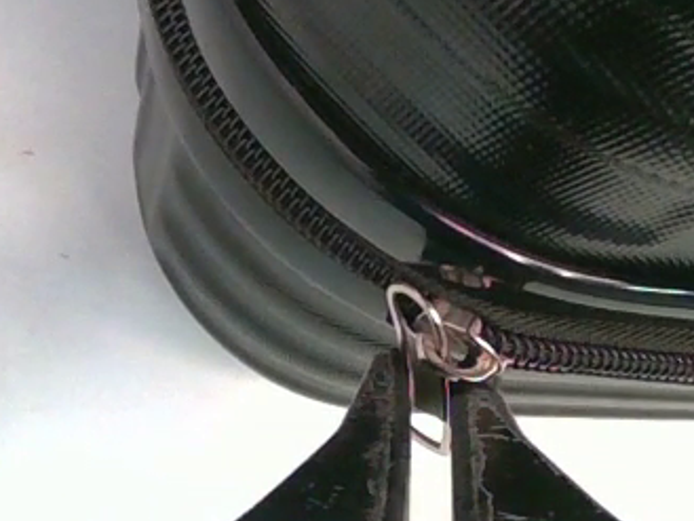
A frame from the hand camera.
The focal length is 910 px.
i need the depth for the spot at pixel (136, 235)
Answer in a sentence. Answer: From where the picture was taken, the spot at pixel (136, 235) is about 22.6 cm away.
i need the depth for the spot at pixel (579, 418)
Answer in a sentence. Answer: From where the picture was taken, the spot at pixel (579, 418) is about 24.9 cm away.
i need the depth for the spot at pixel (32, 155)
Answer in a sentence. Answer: From where the picture was taken, the spot at pixel (32, 155) is about 22.5 cm away.
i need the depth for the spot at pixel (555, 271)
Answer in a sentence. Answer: From where the picture was taken, the spot at pixel (555, 271) is about 12.8 cm away.
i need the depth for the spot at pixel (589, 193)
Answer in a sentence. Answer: From where the picture was taken, the spot at pixel (589, 193) is about 11.2 cm away.
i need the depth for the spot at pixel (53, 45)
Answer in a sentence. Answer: From where the picture was taken, the spot at pixel (53, 45) is about 23.8 cm away.
